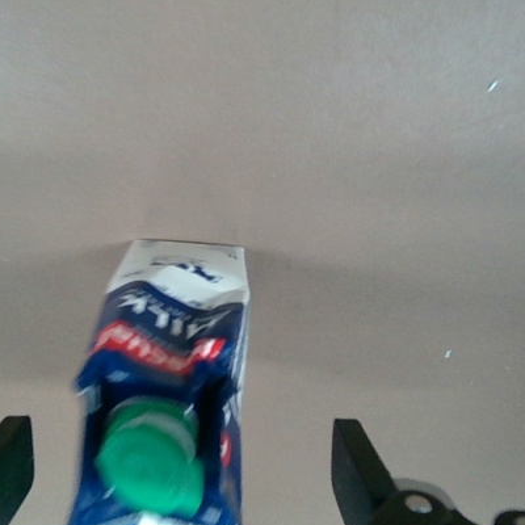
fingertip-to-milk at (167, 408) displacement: Left 0.005m, up 0.013m, forward 0.001m.
